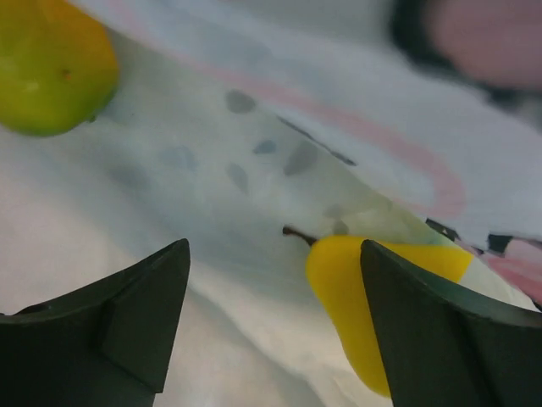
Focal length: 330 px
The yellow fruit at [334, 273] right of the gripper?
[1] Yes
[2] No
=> 1
